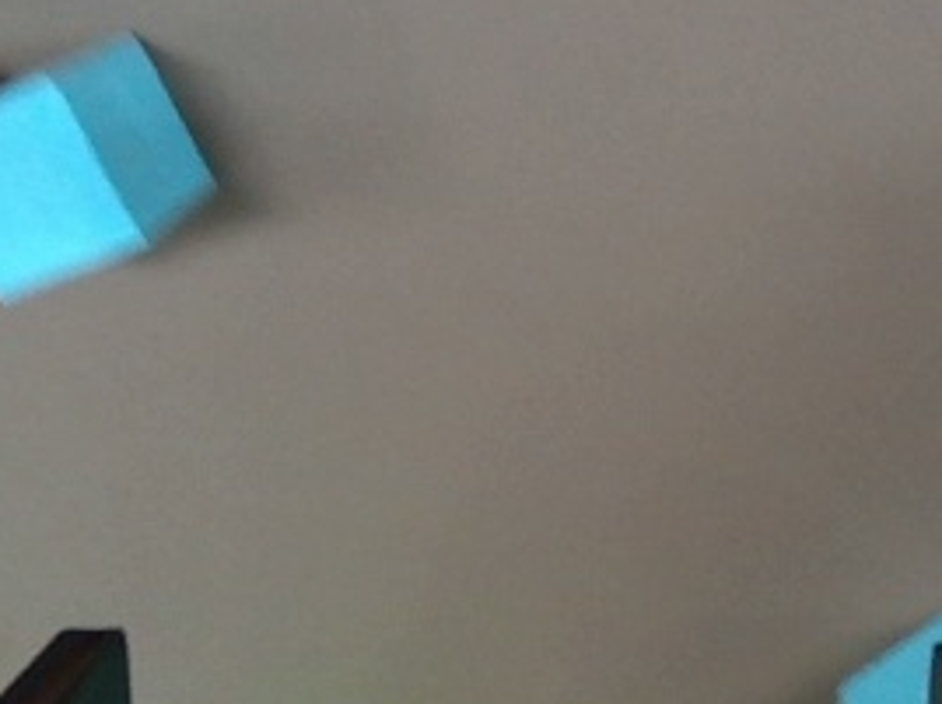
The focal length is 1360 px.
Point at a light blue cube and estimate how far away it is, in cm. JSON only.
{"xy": [57, 173], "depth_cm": 43.4}
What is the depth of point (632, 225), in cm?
48.4
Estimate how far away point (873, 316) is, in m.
0.49
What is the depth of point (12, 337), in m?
0.53
